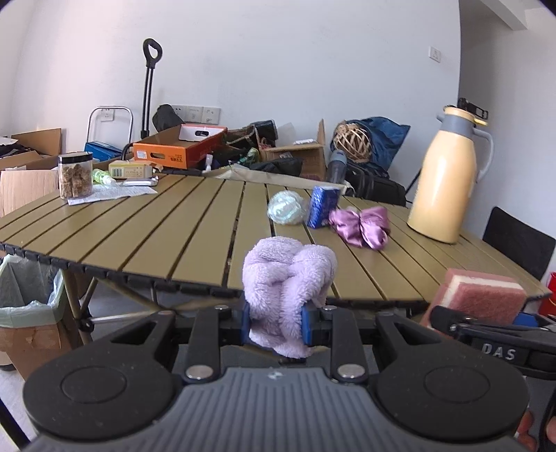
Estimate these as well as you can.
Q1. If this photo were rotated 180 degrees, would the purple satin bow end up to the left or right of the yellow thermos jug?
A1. Right

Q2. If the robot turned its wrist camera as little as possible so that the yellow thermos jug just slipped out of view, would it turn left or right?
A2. Left

